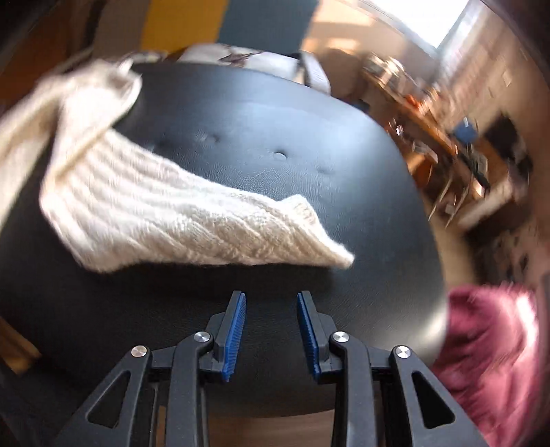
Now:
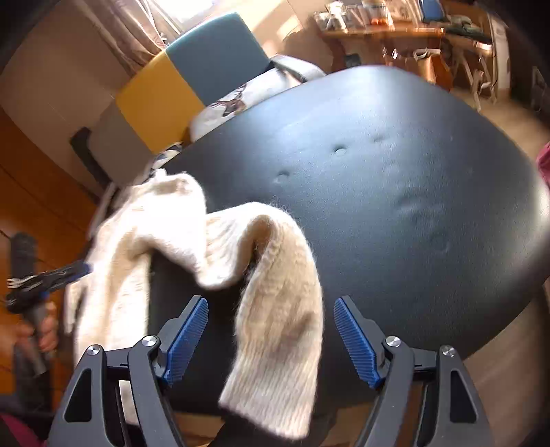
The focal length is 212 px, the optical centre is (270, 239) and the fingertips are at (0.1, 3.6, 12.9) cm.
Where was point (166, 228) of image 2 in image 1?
[75, 117]
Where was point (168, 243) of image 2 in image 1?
[64, 133]
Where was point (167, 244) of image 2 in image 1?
[63, 133]
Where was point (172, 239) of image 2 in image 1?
[68, 131]
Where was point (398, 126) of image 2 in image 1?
[350, 175]
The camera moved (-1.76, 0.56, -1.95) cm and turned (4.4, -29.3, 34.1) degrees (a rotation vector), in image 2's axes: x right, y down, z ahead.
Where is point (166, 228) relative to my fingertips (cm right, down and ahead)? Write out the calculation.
Match in image 1: (75, 117)
Lens distortion: too large to triangulate
Depth by eye ≈ 26.4 cm
Right of the camera ≈ -14.2 cm
Down from the camera ≈ -1.5 cm
From the fingertips = (right, down, depth) − fingertips = (-14.2, -1.5, 26.4) − (0.1, 3.6, 12.9) = (-14.3, -5.1, 13.5) cm
Would closing now pinch that exact spot? no
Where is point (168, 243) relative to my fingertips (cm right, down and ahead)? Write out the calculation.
Match in image 1: (64, 133)
Lens distortion: too large to triangulate
Depth by eye ≈ 24.7 cm
Right of the camera ≈ -13.0 cm
Down from the camera ≈ 0.6 cm
From the fingertips = (right, down, depth) − fingertips = (-13.0, 0.6, 24.7) − (0.1, 3.6, 12.9) = (-13.1, -3.0, 11.8) cm
Would closing now pinch that exact spot? no
